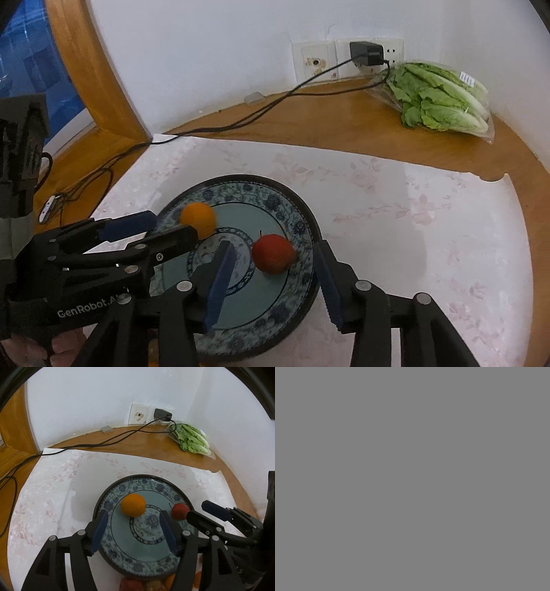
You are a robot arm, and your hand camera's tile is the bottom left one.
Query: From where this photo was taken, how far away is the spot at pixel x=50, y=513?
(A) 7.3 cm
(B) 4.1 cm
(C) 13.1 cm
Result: (C)
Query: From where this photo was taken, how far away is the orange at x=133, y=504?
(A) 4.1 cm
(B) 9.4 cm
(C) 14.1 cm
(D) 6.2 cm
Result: (C)
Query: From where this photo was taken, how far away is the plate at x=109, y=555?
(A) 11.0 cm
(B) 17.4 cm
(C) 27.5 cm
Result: (A)
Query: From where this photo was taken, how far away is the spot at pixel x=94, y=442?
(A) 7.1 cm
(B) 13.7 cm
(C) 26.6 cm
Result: (C)
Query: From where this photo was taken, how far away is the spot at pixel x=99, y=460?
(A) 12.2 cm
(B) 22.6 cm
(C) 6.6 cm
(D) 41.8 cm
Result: (B)
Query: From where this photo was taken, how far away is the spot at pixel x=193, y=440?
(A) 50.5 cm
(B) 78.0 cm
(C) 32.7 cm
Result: (C)
